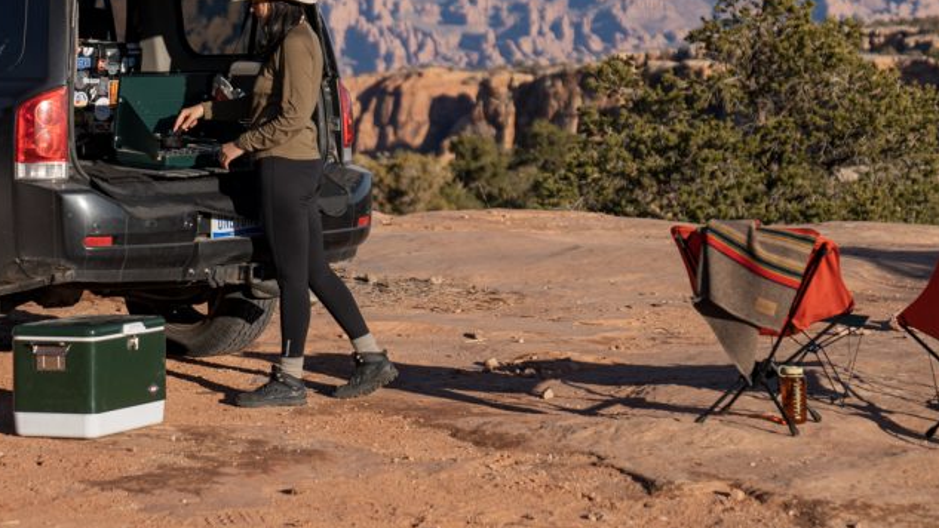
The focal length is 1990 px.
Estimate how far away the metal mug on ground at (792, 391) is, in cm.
853.1
